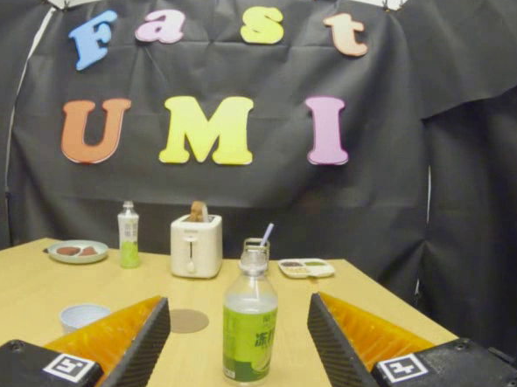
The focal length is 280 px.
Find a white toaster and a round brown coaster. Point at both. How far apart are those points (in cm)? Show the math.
White toaster: at (196, 245), depth: about 69.3 cm
Round brown coaster: at (190, 320), depth: about 45.1 cm
Difference in the image plane: about 10.8 cm
Depth difference = 69.3 - 45.1 = 24.2 cm
Total distance = sqrt(difference in the image plane^2 + depth difference^2) = sqrt(10.8^2 + 24.2^2) = 26.5 cm
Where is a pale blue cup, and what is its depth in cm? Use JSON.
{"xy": [81, 315], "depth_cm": 28.5}
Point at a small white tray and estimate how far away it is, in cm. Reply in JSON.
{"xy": [307, 266], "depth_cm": 77.5}
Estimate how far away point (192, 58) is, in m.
1.036
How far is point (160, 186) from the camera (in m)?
1.003
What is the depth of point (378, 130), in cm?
101.4
